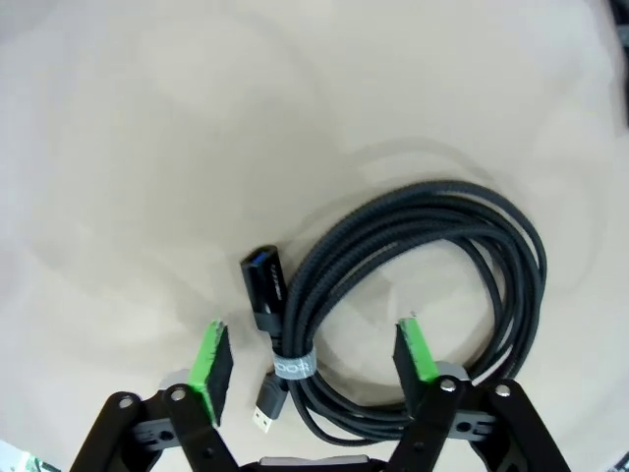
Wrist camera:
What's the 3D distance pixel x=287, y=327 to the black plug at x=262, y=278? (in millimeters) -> 22 mm.
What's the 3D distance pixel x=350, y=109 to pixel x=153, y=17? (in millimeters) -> 78 mm.
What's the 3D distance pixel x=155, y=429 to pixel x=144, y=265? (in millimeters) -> 69 mm.
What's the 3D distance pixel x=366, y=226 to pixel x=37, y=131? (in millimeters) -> 136 mm.
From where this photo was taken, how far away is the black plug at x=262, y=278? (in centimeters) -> 12.8 cm.
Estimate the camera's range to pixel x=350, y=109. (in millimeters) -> 119 mm.
